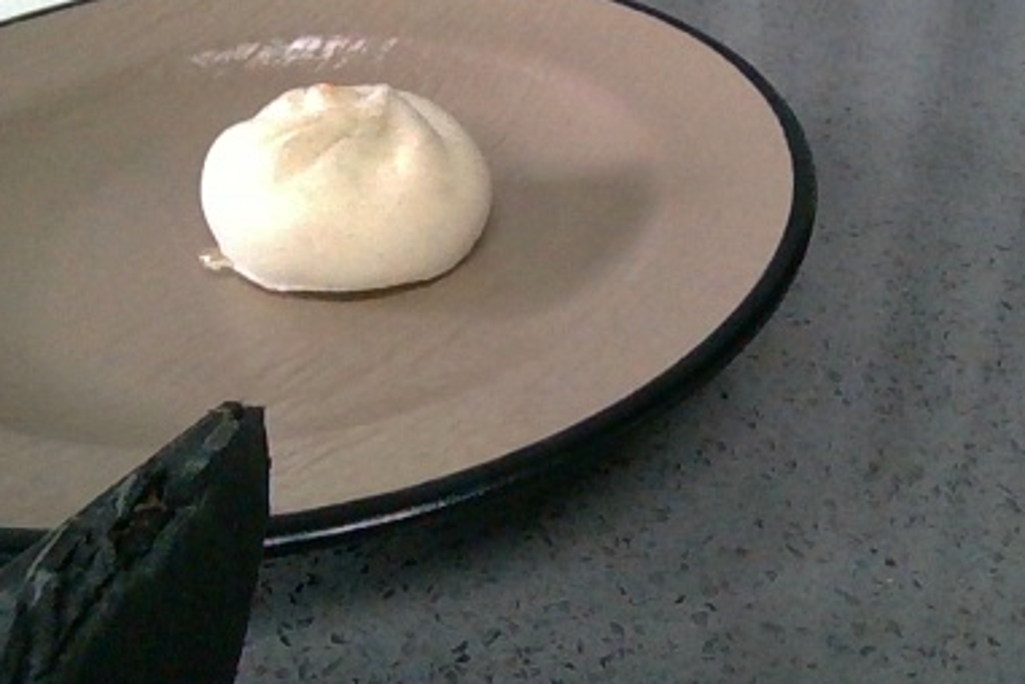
If the cream-white bun at (351, 189) were knocked straight sideways toward the farther of the photo's left and right edges, which edge would it head for, left or right?

Right.

Measuring sideways from the cream-white bun at (351, 189), which edge of the frame, left or right, could a ruler reach in the shortest distance?

Left.

